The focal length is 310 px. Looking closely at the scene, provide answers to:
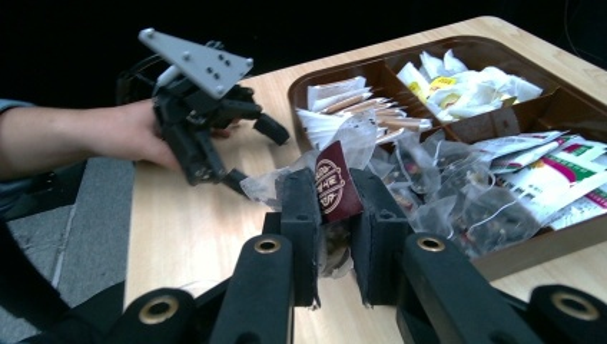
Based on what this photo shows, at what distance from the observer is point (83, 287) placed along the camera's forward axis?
3.313 ft

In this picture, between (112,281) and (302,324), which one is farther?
(112,281)

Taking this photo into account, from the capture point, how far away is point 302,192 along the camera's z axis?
9.3cm

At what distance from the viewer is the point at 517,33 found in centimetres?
48.1

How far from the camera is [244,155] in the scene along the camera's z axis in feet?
1.21

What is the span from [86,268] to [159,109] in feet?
3.48

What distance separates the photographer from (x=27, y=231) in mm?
1195

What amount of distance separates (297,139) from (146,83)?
0.16 m

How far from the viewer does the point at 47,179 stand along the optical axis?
135.8cm

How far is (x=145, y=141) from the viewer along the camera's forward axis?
0.29m

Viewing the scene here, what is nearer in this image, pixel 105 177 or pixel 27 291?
pixel 27 291

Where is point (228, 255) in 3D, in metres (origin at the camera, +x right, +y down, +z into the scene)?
(-0.068, 0.076, 0.282)

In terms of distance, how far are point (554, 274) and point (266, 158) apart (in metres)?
0.28

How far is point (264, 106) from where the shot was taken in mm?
427

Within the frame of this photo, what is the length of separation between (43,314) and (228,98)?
0.42 m

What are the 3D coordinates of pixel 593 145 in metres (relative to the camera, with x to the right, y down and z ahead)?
(0.248, -0.022, 0.264)

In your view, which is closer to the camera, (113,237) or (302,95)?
(302,95)
